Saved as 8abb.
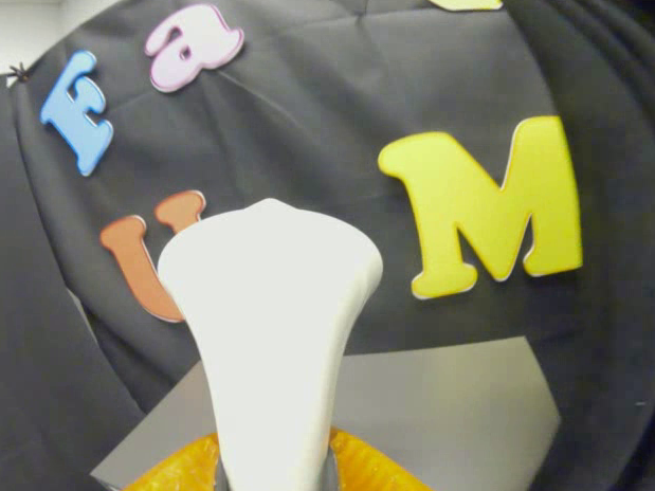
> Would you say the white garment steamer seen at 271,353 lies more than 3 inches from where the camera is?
yes
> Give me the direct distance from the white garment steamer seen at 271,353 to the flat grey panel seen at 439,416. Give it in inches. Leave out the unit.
10.1
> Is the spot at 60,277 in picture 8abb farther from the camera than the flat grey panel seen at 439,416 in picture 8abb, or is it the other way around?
spot at 60,277 in picture 8abb
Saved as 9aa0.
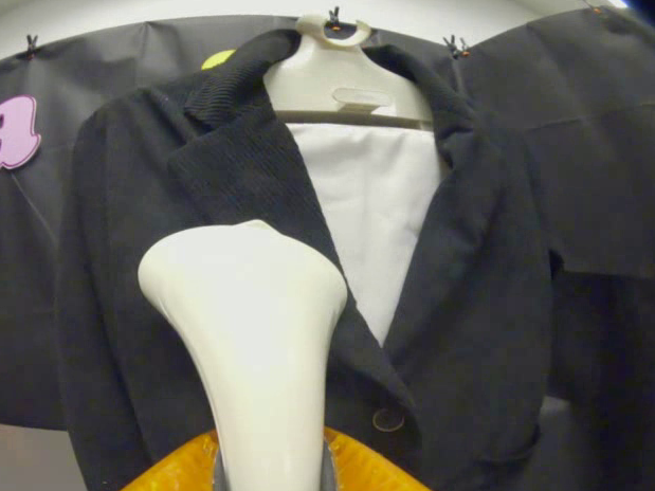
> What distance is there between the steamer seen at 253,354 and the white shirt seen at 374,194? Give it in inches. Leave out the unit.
6.1
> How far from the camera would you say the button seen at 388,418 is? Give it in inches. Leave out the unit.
7.3
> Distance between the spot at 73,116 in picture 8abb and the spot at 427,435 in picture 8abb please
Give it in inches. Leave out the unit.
37.4
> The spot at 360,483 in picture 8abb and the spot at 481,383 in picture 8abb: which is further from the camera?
spot at 481,383 in picture 8abb
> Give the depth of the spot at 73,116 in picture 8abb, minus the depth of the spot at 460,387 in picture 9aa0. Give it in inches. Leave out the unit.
14.8
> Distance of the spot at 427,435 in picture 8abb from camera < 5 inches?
no
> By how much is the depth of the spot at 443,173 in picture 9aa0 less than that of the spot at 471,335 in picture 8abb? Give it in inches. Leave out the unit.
13.3
